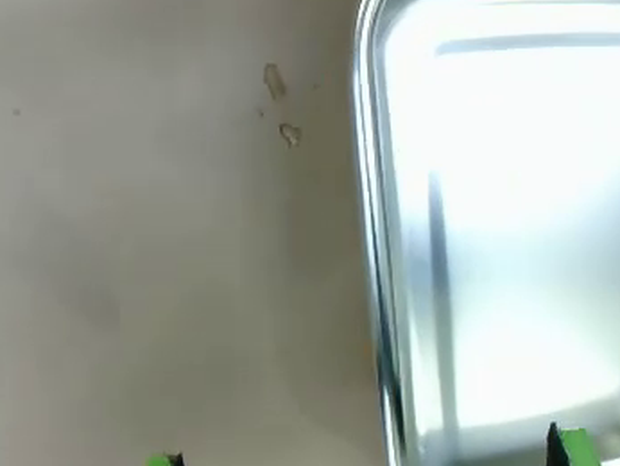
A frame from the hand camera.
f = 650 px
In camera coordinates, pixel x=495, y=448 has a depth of 20 centimetres.
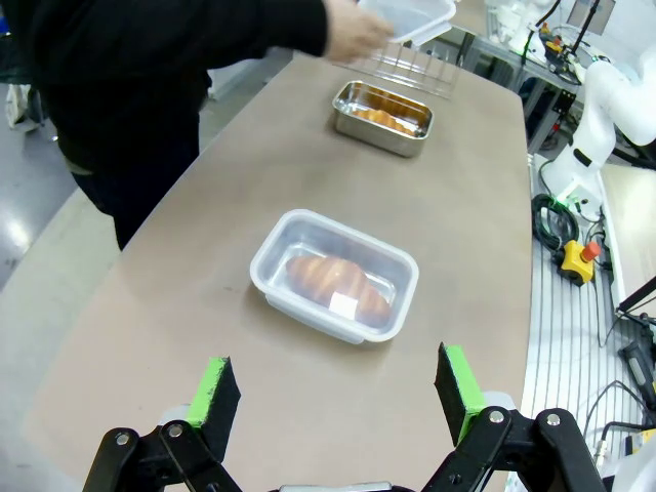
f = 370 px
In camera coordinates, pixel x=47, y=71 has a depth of 30 centimetres.
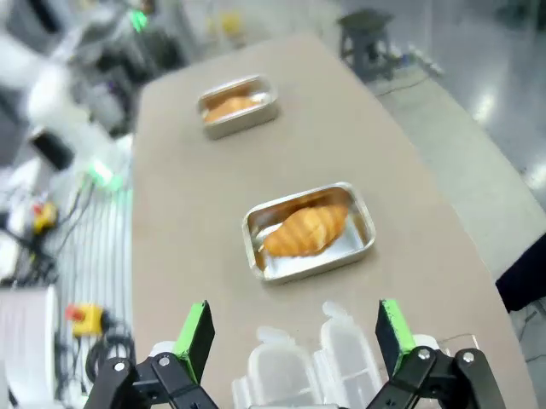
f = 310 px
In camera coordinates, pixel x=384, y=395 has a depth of 8 centimetres.
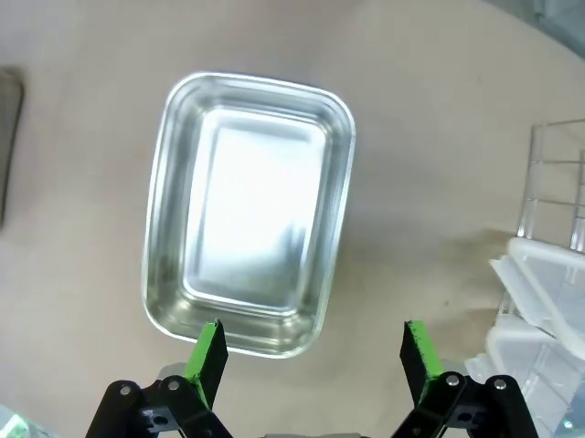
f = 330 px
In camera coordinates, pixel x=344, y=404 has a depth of 29 centimetres.
